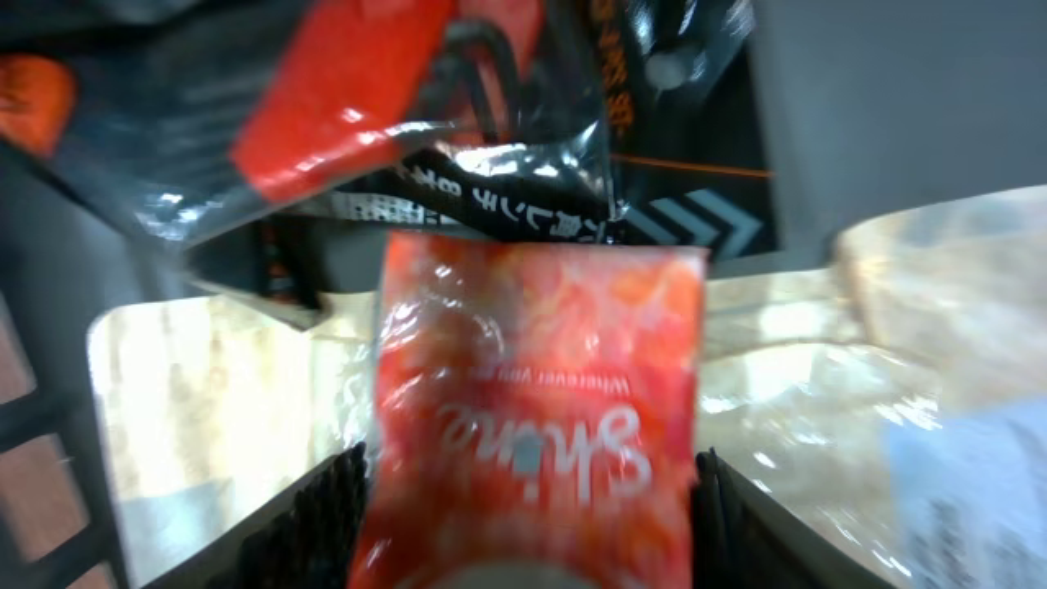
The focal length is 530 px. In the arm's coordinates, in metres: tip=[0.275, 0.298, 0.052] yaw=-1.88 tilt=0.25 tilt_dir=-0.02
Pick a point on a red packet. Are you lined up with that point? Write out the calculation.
Red packet: at (535, 475)
Spot straight below the gripper: (518, 483)
Offset right in the picture ≈ 0.004 m
Offset up in the picture ≈ 0.011 m
Picture right, in the arm's axes = (cos(yaw), sin(yaw)) = (cos(-1.88), sin(-1.88)) = (-0.304, -0.953)
Picture up, in the arm's axes = (-sin(yaw), cos(yaw)) = (0.953, -0.304)
Move = offset right * picture right + offset up * picture up = 0.004 * (-0.304, -0.953) + 0.011 * (0.953, -0.304) = (0.009, -0.007) m
Target = tip + move = (0.275, 0.298) + (0.009, -0.007) = (0.284, 0.291) m
Distance to move = sqrt(0.009^2 + (-0.007)^2) = 0.011 m
Lined up (within 0.02 m)? 0.011 < 0.02, so yes
